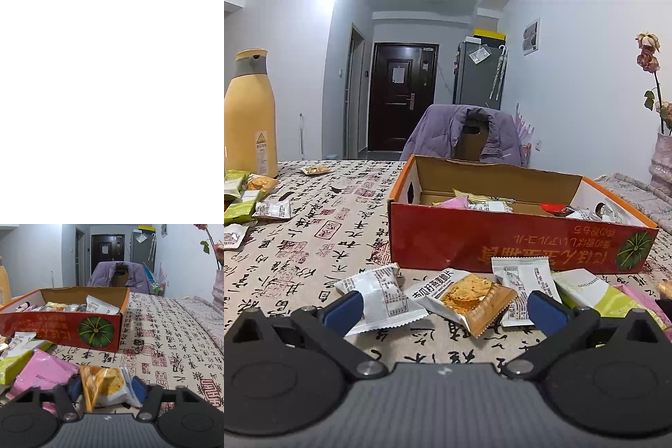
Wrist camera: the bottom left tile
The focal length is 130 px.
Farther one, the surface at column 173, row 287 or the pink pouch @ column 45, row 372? Between the surface at column 173, row 287 and the pink pouch @ column 45, row 372, the one lying at greater depth is the surface at column 173, row 287.
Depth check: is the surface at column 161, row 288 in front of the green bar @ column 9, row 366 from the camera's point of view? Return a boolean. False
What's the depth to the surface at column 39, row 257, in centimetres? The distance from the camera to the surface at column 39, row 257 is 217.1 centimetres.
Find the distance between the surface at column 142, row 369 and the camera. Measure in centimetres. The surface at column 142, row 369 is at a depth of 18.9 centimetres.
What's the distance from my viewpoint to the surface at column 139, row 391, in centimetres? The depth of the surface at column 139, row 391 is 10.4 centimetres.
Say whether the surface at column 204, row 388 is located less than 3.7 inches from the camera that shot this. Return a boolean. False
